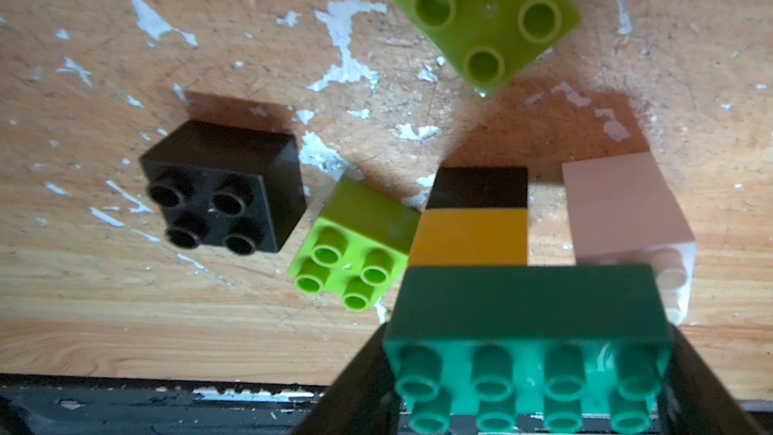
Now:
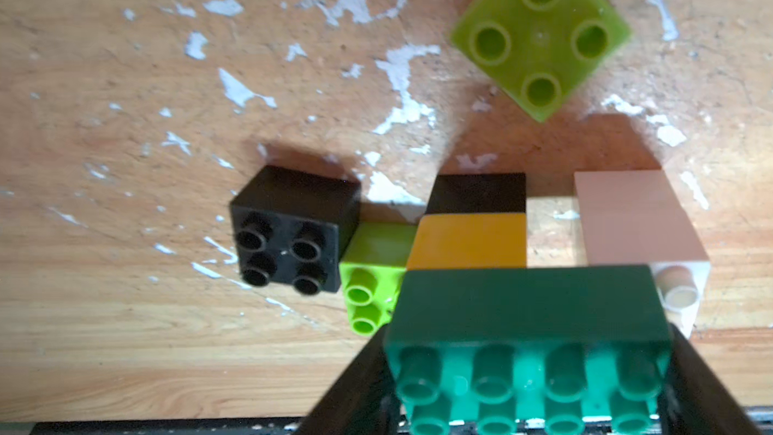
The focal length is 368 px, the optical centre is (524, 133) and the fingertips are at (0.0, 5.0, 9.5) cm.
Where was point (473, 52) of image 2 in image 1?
[415, 13]
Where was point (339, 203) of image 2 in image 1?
[267, 159]
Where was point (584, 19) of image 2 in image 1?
out of view
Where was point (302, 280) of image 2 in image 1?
[232, 238]
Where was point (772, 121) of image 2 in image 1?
[713, 128]
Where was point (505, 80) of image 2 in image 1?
[449, 49]
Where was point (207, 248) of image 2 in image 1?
[109, 194]
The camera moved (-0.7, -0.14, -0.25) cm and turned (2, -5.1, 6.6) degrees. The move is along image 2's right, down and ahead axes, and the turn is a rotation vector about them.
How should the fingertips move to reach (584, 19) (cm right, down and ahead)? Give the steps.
Same point in image 1: out of view, so can't triangulate
Estimated depth ~ 9.3 cm
Right of the camera ~ 1.5 cm
Down from the camera ~ -2.7 cm
Offset = (right, down, depth) - fingertips = (1.5, -2.7, 9.3) - (0.0, 5.0, 9.5) = (1.5, -7.7, -0.2) cm
If I closed now, would that point be between the fingertips? no
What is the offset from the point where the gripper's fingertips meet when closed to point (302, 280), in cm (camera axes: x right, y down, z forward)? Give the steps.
Same point in image 1: (232, 238)
Lens distortion: small
Corrected for the turn = (232, 238) rotated by (-2, 5.1, -6.6) degrees = (293, 275)
Parallax in x = 293 - 302 = -9 px, too small to triangulate
Estimated depth ~ 12.5 cm
Right of the camera ~ -7.6 cm
Down from the camera ~ 4.7 cm
Offset = (right, down, depth) - fingertips = (-7.6, 4.7, 12.5) - (0.0, 5.0, 9.5) = (-7.6, -0.3, 3.0) cm
If I closed now, would that point be between the fingertips? no
